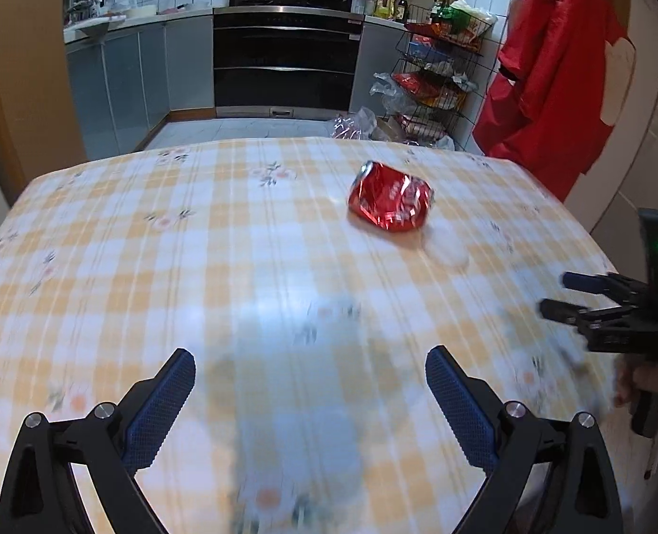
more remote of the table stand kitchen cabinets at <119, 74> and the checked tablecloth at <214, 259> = the table stand kitchen cabinets
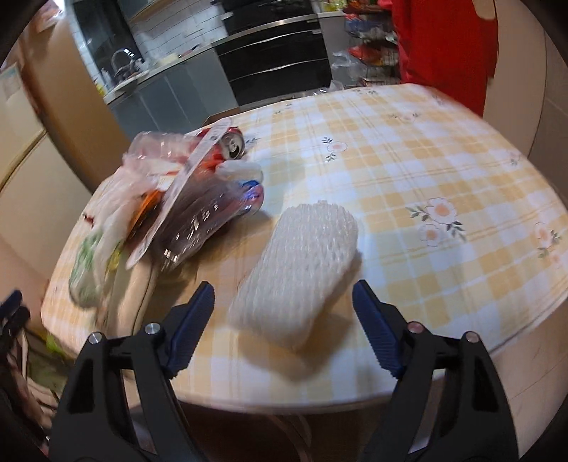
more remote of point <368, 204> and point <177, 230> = point <368, 204>
